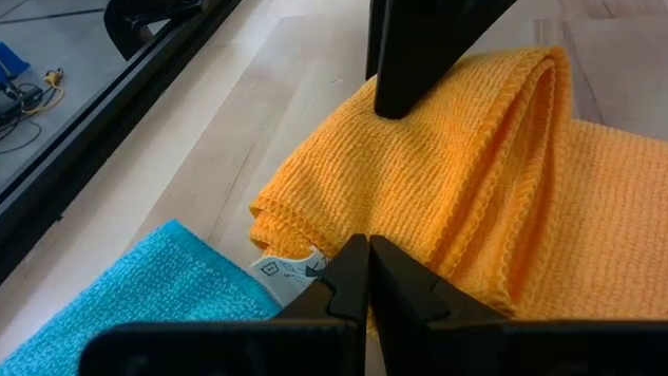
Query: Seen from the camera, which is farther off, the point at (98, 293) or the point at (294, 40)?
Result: The point at (294, 40)
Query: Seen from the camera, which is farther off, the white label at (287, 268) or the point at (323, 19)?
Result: The point at (323, 19)
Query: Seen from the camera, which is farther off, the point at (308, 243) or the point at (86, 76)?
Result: The point at (86, 76)
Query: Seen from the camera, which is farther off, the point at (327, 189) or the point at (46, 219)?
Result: The point at (46, 219)
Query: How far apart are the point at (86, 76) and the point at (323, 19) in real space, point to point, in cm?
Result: Approx. 284 centimetres
